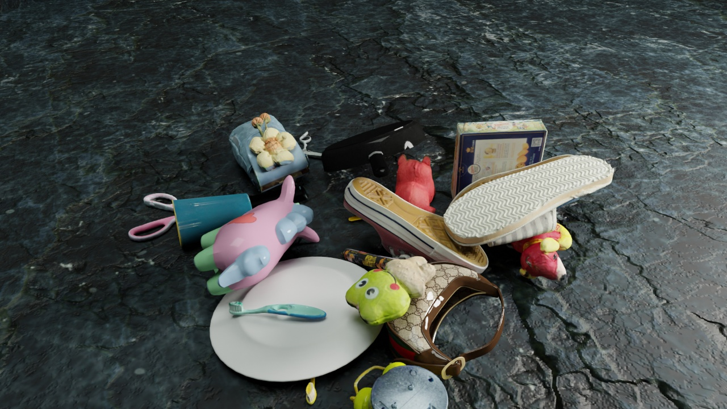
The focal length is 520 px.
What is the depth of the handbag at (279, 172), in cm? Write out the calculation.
Edge pixels: (245, 122), (281, 183)
True size across the line of sight ≈ 13.7 cm
Size in pixels = √((281 − 245)² + (183 − 122)²) = 71 px
Depth = focal length × true size / size in pixels = 520 × 13.7 / 71 = 100.3 cm
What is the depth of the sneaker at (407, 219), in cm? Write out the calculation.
Edge pixels: (343, 193), (485, 269)
True size across the line of sight ≈ 24.4 cm
Size in pixels = √((485 − 343)² + (269 − 193)²) = 161 px
Depth = focal length × true size / size in pixels = 520 × 24.4 / 161 = 78.8 cm
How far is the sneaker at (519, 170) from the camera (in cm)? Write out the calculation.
Edge pixels: (452, 198), (569, 154)
True size across the line of sight ≈ 20.9 cm
Size in pixels = √((569 − 452)² + (198 − 154)²) = 125 px
Depth = focal length × true size / size in pixels = 520 × 20.9 / 125 = 86.9 cm
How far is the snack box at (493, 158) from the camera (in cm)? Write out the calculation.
Edge pixels: (454, 156), (543, 156)
True size across the line of sight ≈ 15.4 cm
Size in pixels = 543 − 454 = 89 px
Depth = focal length × true size / size in pixels = 520 × 15.4 / 89 = 90.0 cm
